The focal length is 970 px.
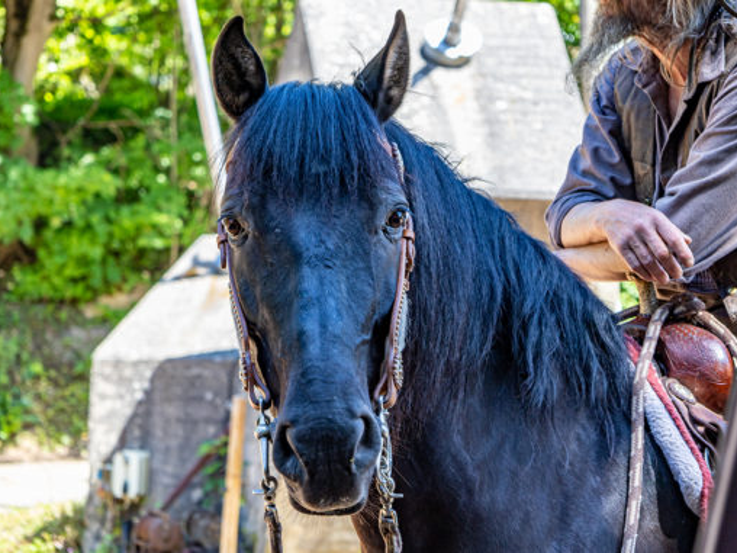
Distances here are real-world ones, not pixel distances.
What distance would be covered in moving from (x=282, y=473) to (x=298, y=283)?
0.99 ft

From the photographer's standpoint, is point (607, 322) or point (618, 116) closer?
point (607, 322)

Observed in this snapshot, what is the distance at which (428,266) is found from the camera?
182cm

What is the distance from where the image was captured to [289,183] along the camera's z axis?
167cm

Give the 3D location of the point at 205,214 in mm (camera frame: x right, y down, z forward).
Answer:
(-2137, -817, 12767)

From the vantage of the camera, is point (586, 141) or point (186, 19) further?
point (186, 19)

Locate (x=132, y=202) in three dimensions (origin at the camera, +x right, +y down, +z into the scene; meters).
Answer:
(-3.10, -0.97, 12.84)

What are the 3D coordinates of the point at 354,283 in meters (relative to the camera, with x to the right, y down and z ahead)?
(-0.02, 0.01, 1.60)

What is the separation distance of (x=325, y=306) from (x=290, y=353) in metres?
0.09

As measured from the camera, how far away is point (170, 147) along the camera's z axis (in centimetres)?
1253

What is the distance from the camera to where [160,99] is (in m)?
13.7

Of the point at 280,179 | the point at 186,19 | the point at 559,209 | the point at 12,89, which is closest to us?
the point at 280,179

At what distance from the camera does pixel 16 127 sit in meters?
12.2

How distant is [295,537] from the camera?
552 cm

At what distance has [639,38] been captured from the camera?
92.0 inches

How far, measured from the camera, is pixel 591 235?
2277 millimetres

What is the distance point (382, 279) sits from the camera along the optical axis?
166 cm

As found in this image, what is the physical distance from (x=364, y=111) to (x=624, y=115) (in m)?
0.95

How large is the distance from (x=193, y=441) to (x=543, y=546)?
534 centimetres

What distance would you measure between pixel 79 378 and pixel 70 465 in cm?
160

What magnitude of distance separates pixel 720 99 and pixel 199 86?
4441 millimetres

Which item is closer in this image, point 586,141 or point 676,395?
point 676,395

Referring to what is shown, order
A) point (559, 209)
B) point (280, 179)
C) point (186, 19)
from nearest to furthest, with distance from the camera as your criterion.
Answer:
point (280, 179) → point (559, 209) → point (186, 19)
